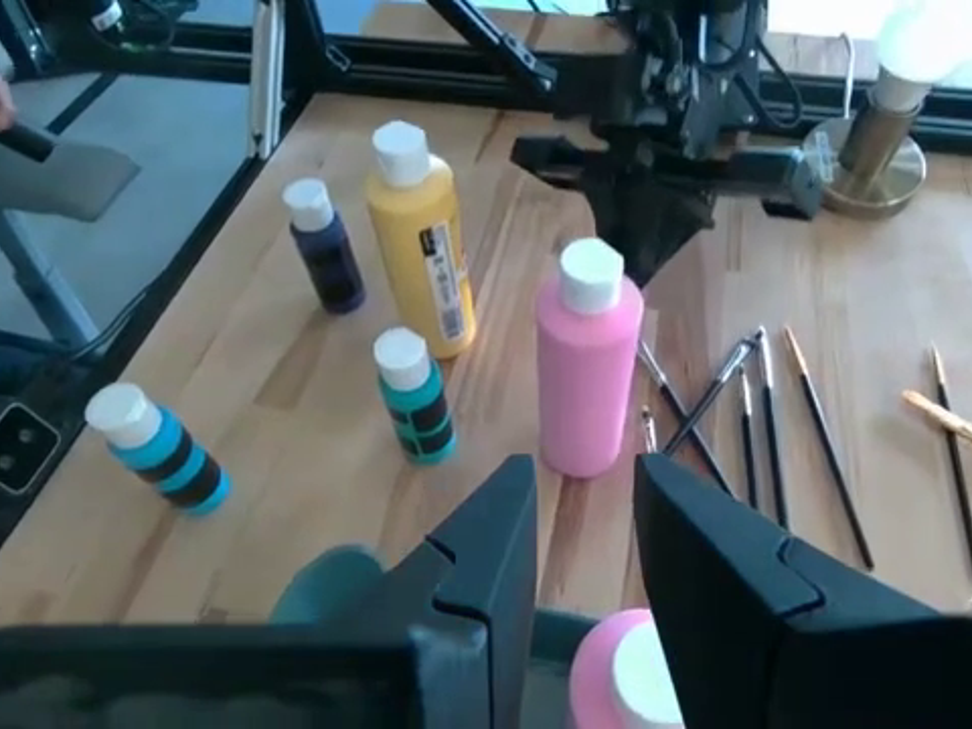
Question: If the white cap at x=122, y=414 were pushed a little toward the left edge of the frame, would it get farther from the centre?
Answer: yes

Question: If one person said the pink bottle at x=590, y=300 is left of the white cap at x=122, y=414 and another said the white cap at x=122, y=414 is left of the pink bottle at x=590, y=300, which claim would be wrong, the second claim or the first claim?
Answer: the first claim

